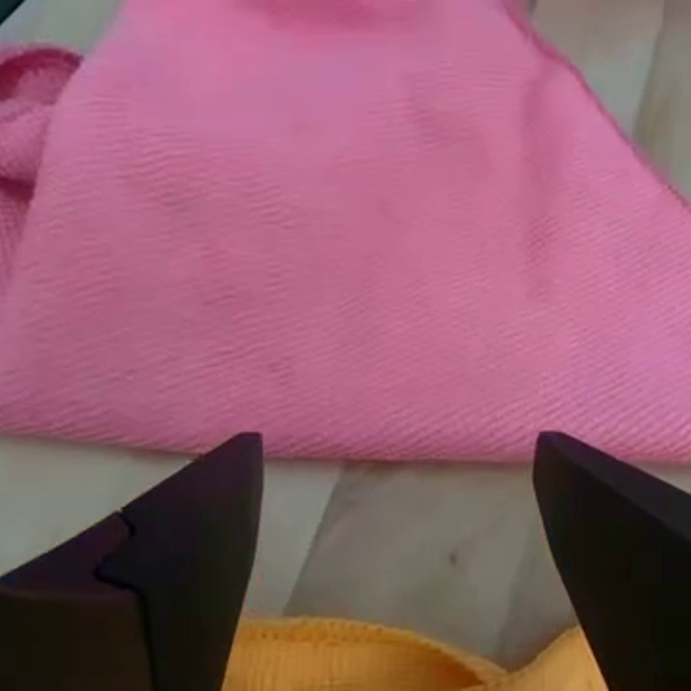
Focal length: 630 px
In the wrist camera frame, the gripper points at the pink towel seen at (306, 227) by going up.
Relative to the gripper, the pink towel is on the left.
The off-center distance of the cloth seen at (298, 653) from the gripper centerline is two centimetres to the left.
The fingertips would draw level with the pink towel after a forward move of six centimetres.
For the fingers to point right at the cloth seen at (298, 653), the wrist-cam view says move down.
